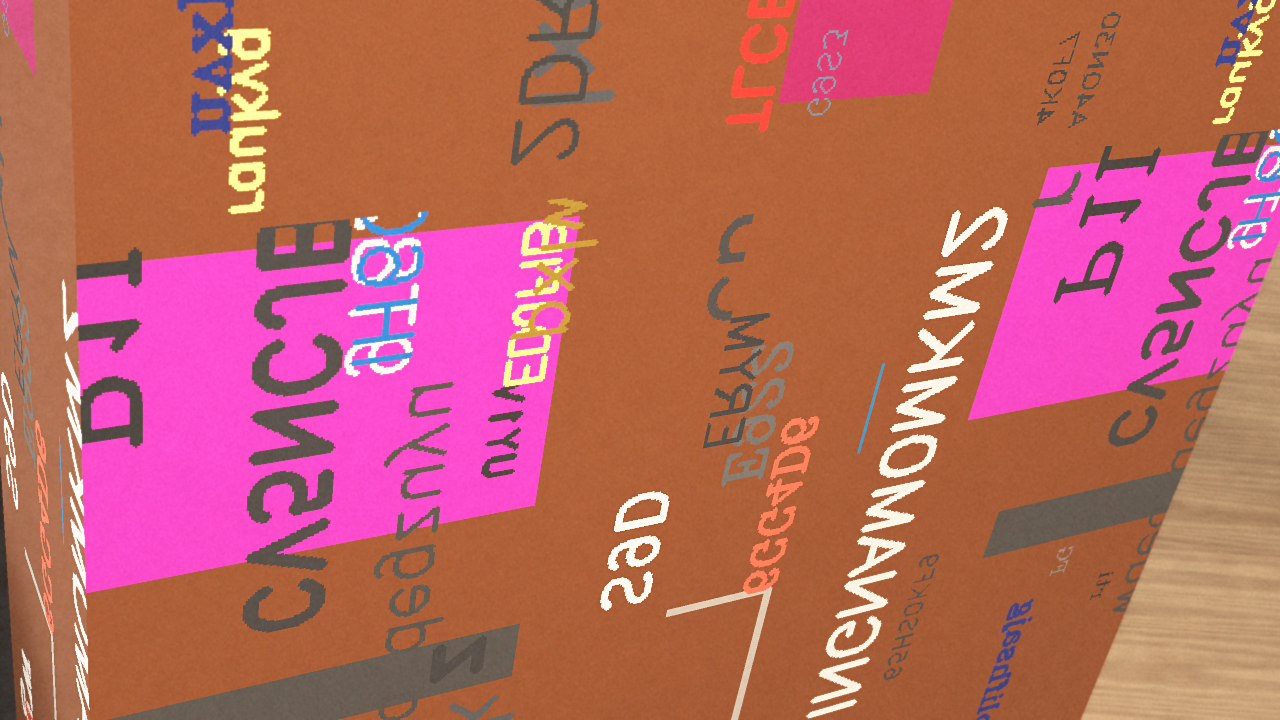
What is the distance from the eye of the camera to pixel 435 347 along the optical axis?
18.4cm

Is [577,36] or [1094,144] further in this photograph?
[1094,144]

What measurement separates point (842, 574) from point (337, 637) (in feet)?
0.267

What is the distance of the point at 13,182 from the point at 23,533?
0.186 ft

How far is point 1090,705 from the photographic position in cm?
134.9

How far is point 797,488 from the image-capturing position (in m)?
0.229

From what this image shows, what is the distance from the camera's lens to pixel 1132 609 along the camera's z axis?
4.822 feet

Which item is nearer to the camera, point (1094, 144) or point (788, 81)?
point (788, 81)

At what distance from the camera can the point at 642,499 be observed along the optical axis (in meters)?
0.214

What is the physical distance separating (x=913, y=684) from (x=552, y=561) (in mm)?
87

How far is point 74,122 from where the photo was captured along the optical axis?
0.149 meters

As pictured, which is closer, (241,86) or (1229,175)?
(241,86)

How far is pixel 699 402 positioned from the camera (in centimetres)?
21.0

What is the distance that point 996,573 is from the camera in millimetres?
265

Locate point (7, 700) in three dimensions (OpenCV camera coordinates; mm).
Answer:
(-119, 64, 302)

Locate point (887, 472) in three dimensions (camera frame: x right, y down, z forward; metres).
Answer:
(0.036, 0.017, 0.237)

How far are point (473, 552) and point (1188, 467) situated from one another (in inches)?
63.18

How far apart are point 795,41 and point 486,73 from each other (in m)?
0.039

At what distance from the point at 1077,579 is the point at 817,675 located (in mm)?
54

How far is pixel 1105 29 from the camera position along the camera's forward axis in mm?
208

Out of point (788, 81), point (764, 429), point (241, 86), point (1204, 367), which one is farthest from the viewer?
point (1204, 367)

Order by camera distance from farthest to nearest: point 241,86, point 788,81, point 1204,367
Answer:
1. point 1204,367
2. point 788,81
3. point 241,86

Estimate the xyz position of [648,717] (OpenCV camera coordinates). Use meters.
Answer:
(0.001, 0.053, 0.241)
